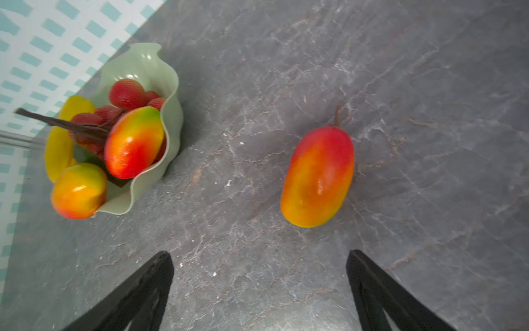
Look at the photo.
Operator: I want to know how far the shallow pale green wavy-rimmed bowl is from the camera. [centimeters] Round it. Return JSON.
Robot: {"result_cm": 28}
Operator: How long is the mango @ (136, 136) please, in centimeters? Round it. Return JSON.
Robot: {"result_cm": 9}
Operator: What distance separates the mango @ (136, 136) from the camera, in centimeters? Round it. Return JSON.
Robot: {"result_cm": 20}
